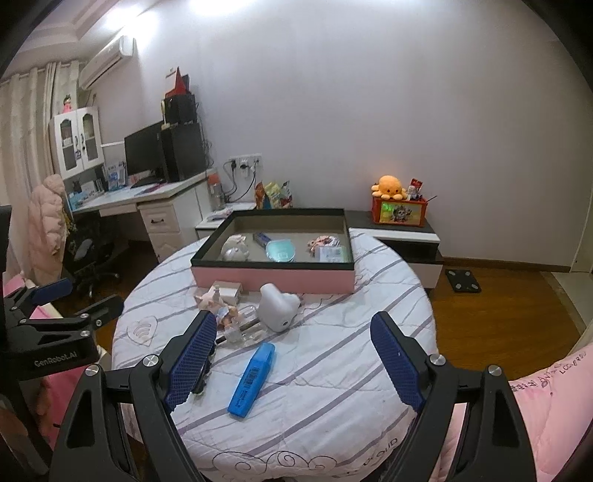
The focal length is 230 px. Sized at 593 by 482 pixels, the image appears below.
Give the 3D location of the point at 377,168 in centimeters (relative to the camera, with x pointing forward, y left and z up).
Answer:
(131.0, -53.9, 54.2)

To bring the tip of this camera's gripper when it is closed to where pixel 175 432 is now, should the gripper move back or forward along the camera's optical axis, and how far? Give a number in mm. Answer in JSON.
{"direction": "back", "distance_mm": 84}

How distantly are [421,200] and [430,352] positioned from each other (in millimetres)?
1195

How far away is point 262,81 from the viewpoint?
114.4cm

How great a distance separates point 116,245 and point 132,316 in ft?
7.728

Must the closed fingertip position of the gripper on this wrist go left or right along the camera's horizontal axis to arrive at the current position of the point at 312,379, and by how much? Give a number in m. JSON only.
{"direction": "right", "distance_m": 0.023}

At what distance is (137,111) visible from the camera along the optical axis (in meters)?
1.362

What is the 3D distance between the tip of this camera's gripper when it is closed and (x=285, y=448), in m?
0.157

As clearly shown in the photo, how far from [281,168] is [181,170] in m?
0.649

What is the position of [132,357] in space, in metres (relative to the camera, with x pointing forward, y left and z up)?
(0.254, 0.237, -0.153)

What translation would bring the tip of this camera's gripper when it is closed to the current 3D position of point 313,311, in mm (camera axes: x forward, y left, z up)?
(201, -31, -48)

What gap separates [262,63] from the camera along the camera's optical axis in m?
1.071

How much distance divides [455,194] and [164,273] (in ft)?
5.516

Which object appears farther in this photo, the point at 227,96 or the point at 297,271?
the point at 227,96

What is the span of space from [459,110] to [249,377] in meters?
1.694

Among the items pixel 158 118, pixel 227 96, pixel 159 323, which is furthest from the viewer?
pixel 158 118

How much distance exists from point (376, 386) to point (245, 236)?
44.1cm

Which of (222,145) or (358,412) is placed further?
(222,145)

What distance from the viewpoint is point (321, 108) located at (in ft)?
3.875

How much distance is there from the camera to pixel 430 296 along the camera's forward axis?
125.3 cm

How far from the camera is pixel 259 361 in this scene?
248 mm

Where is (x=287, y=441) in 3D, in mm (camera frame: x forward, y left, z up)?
(170, 5, -185)

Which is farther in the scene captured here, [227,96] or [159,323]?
[227,96]

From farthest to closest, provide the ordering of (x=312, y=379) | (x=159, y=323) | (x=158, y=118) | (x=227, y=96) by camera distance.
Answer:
(x=158, y=118) > (x=227, y=96) > (x=159, y=323) > (x=312, y=379)

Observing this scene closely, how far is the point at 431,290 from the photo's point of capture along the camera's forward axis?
129.2cm

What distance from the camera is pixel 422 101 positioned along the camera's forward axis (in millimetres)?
995

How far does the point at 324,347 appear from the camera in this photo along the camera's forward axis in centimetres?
27.2
